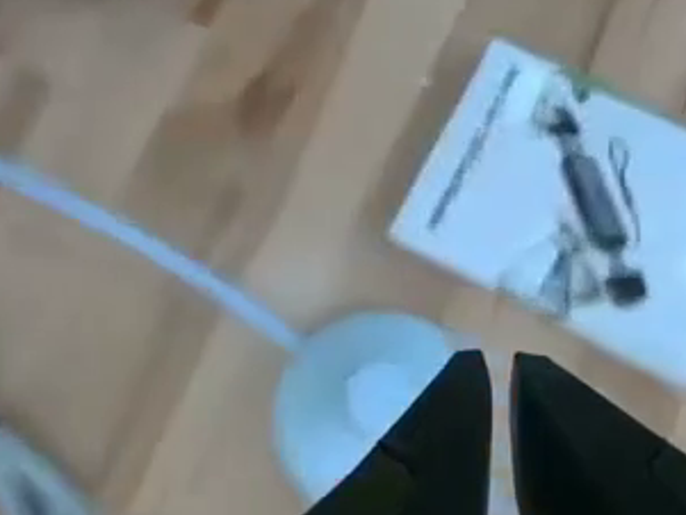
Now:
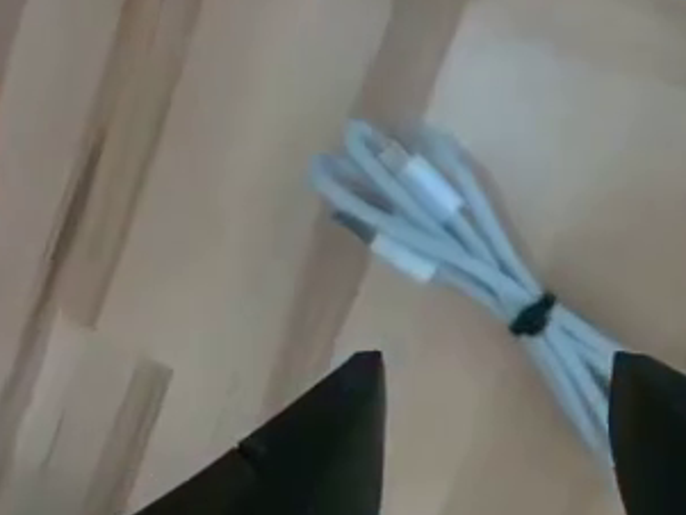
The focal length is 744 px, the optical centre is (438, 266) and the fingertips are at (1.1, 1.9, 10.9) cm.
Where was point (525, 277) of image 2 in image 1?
out of view
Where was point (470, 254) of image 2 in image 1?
out of view
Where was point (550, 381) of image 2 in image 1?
out of view
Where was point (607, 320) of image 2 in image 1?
[45, 437]
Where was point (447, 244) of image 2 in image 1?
out of view
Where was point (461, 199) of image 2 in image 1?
out of view
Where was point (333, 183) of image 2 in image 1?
out of view
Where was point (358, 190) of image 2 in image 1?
out of view
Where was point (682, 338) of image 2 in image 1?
[98, 452]
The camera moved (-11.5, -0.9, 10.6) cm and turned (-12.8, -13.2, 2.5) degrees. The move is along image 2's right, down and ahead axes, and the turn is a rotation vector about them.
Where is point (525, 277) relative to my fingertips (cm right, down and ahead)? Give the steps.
Match in image 1: out of view, so can't triangulate
Estimated depth ≈ 17.8 cm
Right of the camera = (x - centre x) · depth / focal length = (525 - 438) · 17.8 / 744 = 2.1 cm
Down from the camera = (y - centre y) · depth / focal length = (277 - 266) · 17.8 / 744 = 0.3 cm
From the fingertips = (right, down, depth) - fingertips = (2.1, 0.3, 17.8) - (1.1, 1.9, 10.9) = (1.0, -1.6, 6.9) cm
Would the fingertips close on that exact spot? no
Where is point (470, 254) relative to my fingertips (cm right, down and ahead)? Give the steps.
Match in image 1: out of view, so can't triangulate
Estimated depth ≈ 17.7 cm
Right of the camera = (x - centre x) · depth / focal length = (470 - 438) · 17.7 / 744 = 0.8 cm
Down from the camera = (y - centre y) · depth / focal length = (254 - 266) · 17.7 / 744 = -0.3 cm
From the fingertips = (right, down, depth) - fingertips = (0.8, -0.3, 17.7) - (1.1, 1.9, 10.9) = (-0.3, -2.2, 6.8) cm
Would the fingertips close on that exact spot? no
